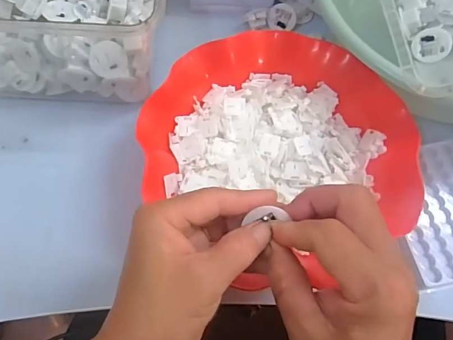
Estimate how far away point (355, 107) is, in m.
0.315
